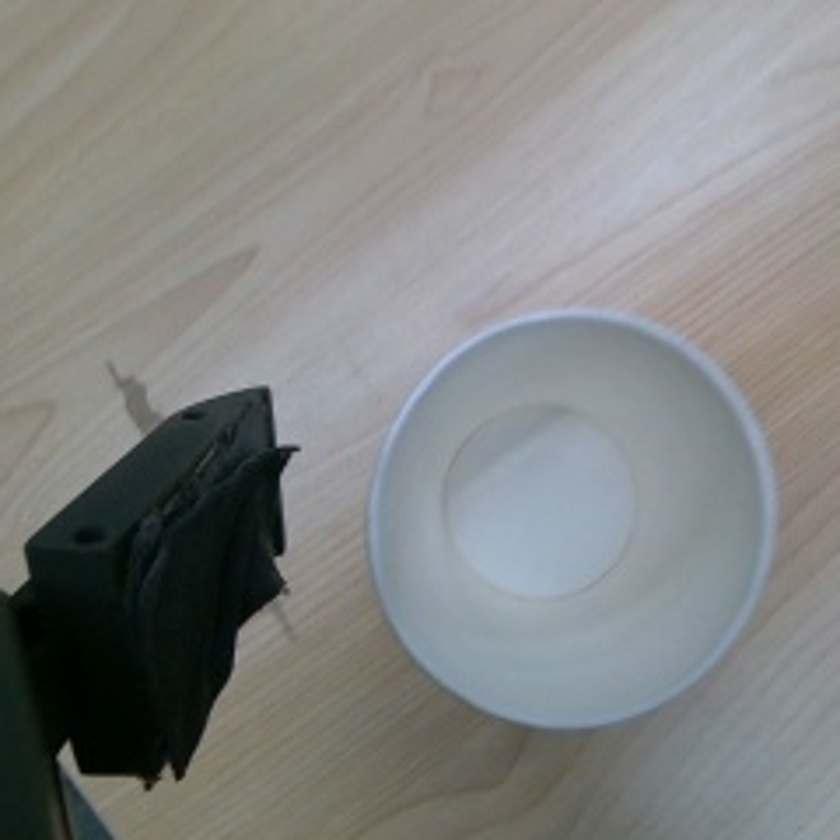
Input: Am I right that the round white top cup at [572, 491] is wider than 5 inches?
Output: No.
